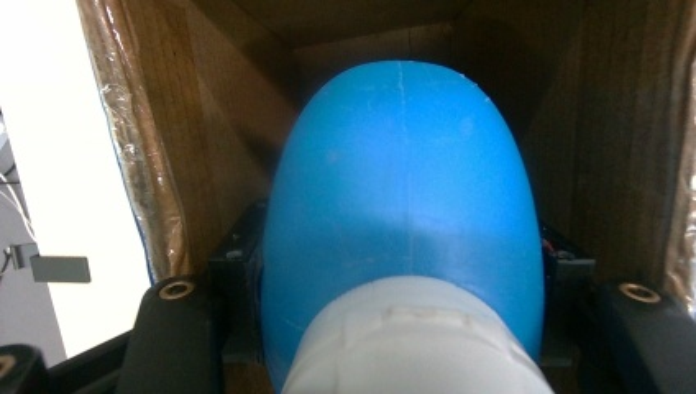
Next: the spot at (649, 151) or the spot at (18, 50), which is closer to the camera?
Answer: spot at (649, 151)
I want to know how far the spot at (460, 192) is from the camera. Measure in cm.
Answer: 6.9
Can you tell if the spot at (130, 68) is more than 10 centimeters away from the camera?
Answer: no
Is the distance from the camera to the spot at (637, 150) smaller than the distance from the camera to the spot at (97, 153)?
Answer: yes
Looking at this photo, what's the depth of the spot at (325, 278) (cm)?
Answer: 7.0
